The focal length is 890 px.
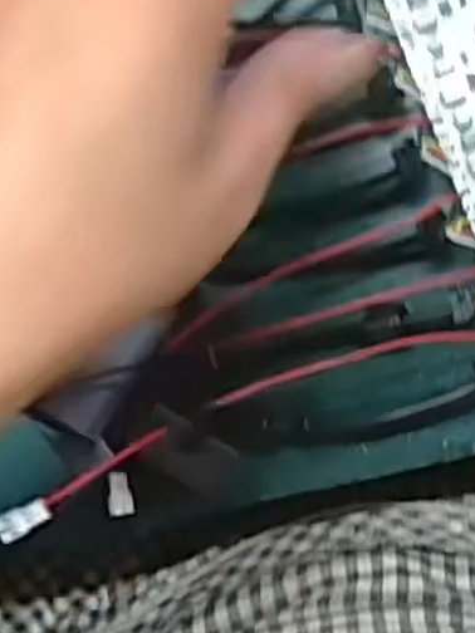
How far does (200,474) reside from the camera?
10.15 inches

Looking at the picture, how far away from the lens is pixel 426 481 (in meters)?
0.374

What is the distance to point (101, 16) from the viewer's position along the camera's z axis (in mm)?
166

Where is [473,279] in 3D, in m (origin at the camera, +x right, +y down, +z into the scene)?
(0.073, -0.011, 0.269)

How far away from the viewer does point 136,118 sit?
0.560 feet

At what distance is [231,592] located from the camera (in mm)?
348

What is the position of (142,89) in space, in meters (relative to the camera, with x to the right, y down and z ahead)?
(-0.017, -0.042, 0.170)

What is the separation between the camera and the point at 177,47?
17.3 cm

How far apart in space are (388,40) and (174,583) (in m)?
0.237

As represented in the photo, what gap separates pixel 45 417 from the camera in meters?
0.288

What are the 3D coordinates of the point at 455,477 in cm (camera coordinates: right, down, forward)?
(9.4, 7.0, 37.7)

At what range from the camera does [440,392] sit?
0.292 m

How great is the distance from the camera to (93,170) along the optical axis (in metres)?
0.167

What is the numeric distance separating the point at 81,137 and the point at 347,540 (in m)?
0.228
